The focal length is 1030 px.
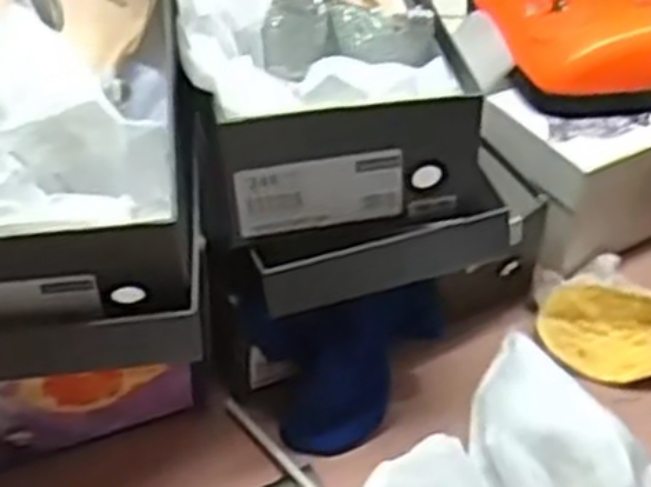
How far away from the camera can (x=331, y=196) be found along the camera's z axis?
625 millimetres

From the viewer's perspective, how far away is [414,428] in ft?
2.311

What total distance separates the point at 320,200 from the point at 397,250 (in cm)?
6.8

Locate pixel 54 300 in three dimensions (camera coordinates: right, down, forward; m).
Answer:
(-0.142, 0.029, 0.541)

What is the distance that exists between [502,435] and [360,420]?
11.2cm

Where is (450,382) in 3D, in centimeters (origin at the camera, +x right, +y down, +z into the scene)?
(8.8, 9.8, 73.8)

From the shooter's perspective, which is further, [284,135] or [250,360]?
[250,360]

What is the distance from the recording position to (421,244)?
0.661 m

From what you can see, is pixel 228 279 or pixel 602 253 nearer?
pixel 228 279

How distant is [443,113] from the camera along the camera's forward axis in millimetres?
611

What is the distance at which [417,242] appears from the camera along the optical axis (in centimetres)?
65.9

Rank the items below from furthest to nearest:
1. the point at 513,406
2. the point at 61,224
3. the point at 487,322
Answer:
the point at 487,322, the point at 513,406, the point at 61,224

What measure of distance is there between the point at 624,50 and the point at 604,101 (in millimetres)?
42

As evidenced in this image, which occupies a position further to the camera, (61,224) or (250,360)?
(250,360)

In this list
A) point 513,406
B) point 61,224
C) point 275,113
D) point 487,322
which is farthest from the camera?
point 487,322

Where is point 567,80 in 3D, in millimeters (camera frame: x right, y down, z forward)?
(188, -127, 804)

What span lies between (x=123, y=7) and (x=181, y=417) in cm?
28.1

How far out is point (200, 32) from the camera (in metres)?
0.608

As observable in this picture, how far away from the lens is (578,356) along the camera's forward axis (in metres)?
0.764

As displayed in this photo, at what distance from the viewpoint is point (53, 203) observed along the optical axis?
51.1 centimetres

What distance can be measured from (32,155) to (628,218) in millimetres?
500

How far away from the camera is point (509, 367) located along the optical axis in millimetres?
686

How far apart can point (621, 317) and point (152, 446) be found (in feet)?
1.162
